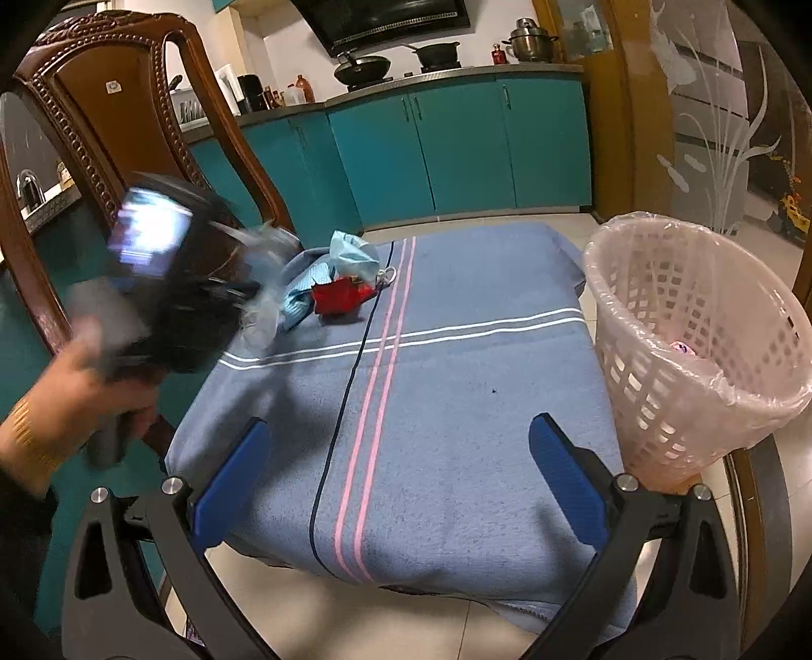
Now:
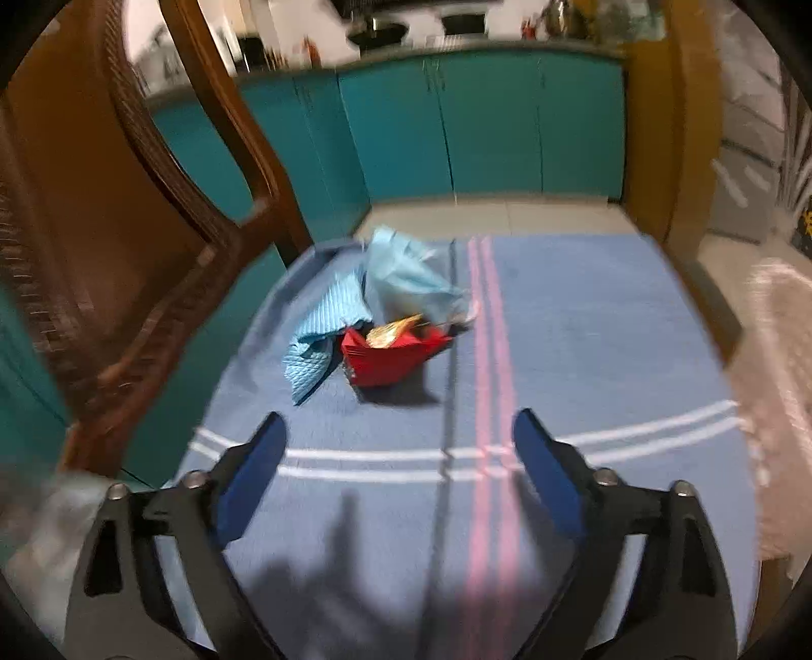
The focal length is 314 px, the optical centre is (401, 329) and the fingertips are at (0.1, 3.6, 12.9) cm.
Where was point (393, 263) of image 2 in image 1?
[342, 249]
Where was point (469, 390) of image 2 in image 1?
[383, 313]
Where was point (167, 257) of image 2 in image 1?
[212, 250]
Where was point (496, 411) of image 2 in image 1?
[396, 321]
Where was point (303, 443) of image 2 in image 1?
[286, 349]
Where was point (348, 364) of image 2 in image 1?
[315, 303]
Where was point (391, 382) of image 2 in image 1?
[339, 311]
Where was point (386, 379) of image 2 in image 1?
[335, 309]
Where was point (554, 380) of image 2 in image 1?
[431, 304]
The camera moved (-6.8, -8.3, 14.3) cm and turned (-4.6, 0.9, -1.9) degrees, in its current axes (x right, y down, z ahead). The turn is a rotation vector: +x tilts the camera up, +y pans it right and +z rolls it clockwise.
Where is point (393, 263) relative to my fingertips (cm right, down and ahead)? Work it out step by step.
Match in image 1: (342, 249)
Lens distortion: too large to triangulate
Estimated depth ≈ 21.1 cm
Right of the camera = (x − centre x) × depth / focal length = (393 − 401) × 21.1 / 314 = -0.5 cm
Down from the camera = (y − centre y) × depth / focal length = (263 − 329) × 21.1 / 314 = -4.4 cm
Offset = (right, down, depth) − fingertips = (-0.5, -4.4, 21.1) − (0.1, 3.6, 12.9) = (-0.6, -8.0, 8.2) cm
Would closing now pinch that exact spot? no
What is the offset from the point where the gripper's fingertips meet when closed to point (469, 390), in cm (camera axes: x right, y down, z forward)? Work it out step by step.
Match in image 1: (383, 313)
Lens distortion: small
Without the rotation = (383, 313) rotated by (4.6, -0.9, 1.9) degrees = (379, 287)
Parallax in y = 287 − 390 = -103 px
Pixels from centre = 287 − 329 = -42 px
Depth = (focal length × move down − pixels from centre × move ahead) / parallax = (314 × (-8.3) − (-42) × 14.3) / (-103) = (-2606.2 − (-600.6)) / (-103) = -2005.6 / (-103) = 19.5 cm
Right of the camera ≈ 4.4 cm
Down from the camera ≈ 3.9 cm
Offset = (right, down, depth) − fingertips = (4.4, 3.9, 19.5) − (0.1, 3.6, 12.9) = (4.3, 0.3, 6.6) cm
Would closing now pinch that exact spot? no
